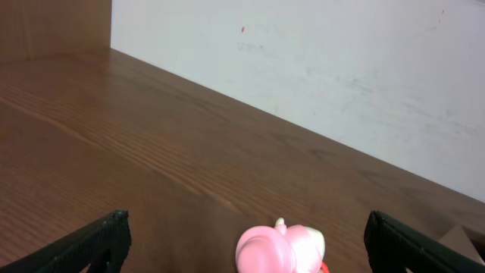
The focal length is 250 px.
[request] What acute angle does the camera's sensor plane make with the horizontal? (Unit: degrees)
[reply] 60
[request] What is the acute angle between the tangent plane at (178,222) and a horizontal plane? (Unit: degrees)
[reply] 0
